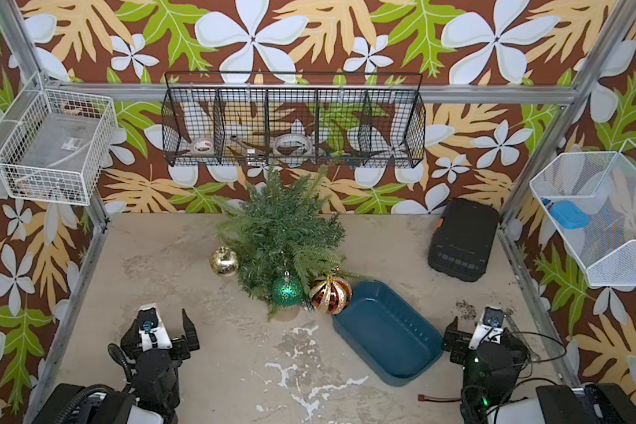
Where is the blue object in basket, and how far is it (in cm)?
(568, 214), 87.7 cm
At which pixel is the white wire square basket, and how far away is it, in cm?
(55, 145), 87.5 cm
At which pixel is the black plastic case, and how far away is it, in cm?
(463, 235), 115.0 cm
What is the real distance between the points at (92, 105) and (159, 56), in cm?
19.1
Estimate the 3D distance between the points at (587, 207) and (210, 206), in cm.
92.8
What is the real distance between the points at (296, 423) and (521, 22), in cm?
93.2
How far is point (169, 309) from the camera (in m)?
1.040
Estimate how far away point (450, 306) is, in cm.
104.8
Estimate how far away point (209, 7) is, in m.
0.828
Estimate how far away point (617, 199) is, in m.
0.861
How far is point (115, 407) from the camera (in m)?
0.497
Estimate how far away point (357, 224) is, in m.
1.238
